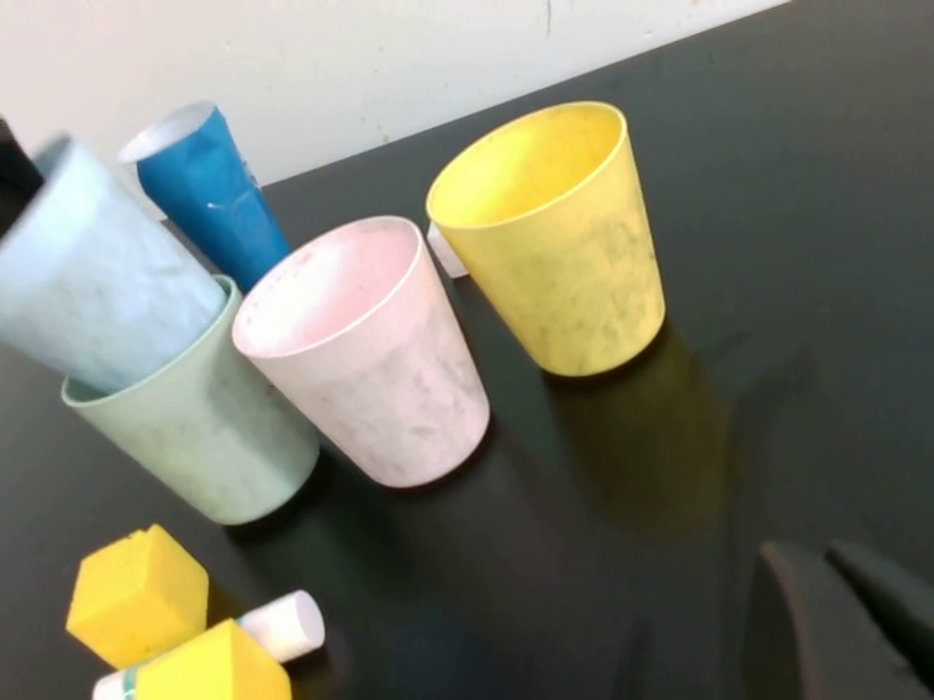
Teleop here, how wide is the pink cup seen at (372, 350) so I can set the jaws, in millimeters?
From the image, the width of the pink cup seen at (372, 350) is estimated at 65mm.
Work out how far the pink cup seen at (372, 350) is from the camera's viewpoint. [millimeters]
The camera is separated from the pink cup seen at (372, 350) by 279mm.
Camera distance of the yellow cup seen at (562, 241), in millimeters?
The yellow cup seen at (562, 241) has a depth from the camera of 285mm.
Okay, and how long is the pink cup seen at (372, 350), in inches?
Measured along its longest side, the pink cup seen at (372, 350) is about 4.0in.
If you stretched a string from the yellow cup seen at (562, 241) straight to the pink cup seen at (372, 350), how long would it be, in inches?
The distance separating the yellow cup seen at (562, 241) and the pink cup seen at (372, 350) is roughly 2.8in.
